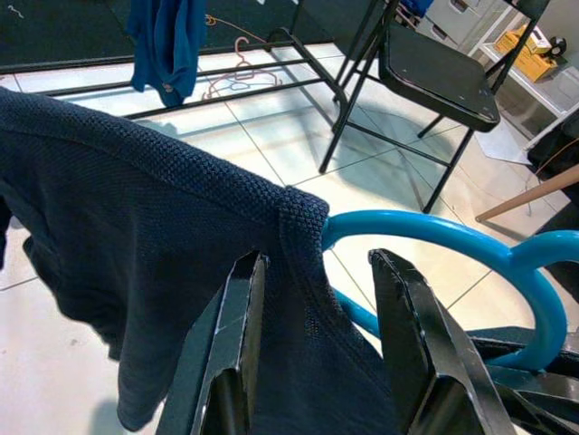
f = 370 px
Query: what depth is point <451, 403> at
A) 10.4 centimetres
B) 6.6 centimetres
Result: B
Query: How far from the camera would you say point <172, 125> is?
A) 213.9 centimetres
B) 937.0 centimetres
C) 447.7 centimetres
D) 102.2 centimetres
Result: D
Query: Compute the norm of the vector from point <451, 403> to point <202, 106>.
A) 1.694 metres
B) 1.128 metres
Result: B
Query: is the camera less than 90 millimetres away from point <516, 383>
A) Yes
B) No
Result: B
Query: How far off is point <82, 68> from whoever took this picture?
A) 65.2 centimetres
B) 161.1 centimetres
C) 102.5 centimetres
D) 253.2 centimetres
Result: C
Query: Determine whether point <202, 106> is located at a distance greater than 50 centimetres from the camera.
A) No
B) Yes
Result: B
